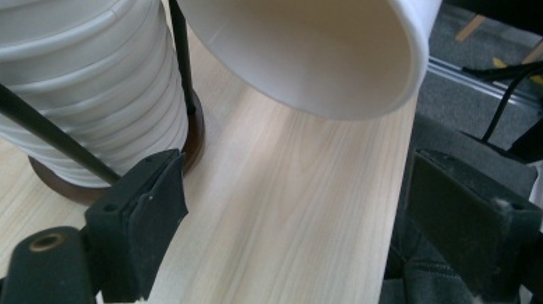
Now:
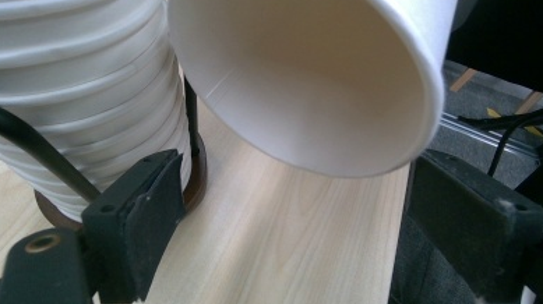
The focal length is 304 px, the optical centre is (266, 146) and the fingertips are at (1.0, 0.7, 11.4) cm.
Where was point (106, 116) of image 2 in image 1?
[89, 72]
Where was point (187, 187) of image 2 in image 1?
[185, 147]
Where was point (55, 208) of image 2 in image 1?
[51, 172]
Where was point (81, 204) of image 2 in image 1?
[76, 167]
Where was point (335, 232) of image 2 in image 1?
[336, 189]
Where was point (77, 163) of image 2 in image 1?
[63, 125]
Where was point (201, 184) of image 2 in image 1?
[199, 143]
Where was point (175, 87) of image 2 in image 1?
[163, 37]
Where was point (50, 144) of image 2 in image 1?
[30, 106]
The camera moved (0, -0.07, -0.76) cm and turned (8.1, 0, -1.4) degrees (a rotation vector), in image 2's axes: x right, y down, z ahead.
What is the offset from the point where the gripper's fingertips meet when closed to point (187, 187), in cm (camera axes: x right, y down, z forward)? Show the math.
Same point in image 1: (185, 147)
Lens distortion: small
With the camera's turn undone = (185, 147) rotated by (-8.1, 0, 1.4) degrees = (184, 188)
Parallax in x = 184 - 187 = -3 px, too small to triangulate
Estimated depth ≈ 20.4 cm
Right of the camera = (x - centre x) · depth / focal length = (187 - 266) · 20.4 / 304 = -5.3 cm
Down from the camera = (y - centre y) · depth / focal length = (187 - 146) · 20.4 / 304 = 2.8 cm
From the fingertips = (right, down, depth) - fingertips = (-5.3, 2.8, 20.4) - (1.0, 0.7, 11.4) = (-6.3, 2.1, 9.0) cm
Between the fingers? no
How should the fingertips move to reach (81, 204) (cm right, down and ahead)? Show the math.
Same point in image 1: (76, 167)
Lens distortion: small, but the shift is too small to rely on once the turn is undone
Estimated depth ≈ 14.9 cm
Right of the camera = (x - centre x) · depth / focal length = (81 - 266) · 14.9 / 304 = -9.1 cm
Down from the camera = (y - centre y) · depth / focal length = (204 - 146) · 14.9 / 304 = 2.8 cm
From the fingertips = (right, down, depth) - fingertips = (-9.1, 2.8, 14.9) - (1.0, 0.7, 11.4) = (-10.1, 2.1, 3.5) cm
Between the fingers? no
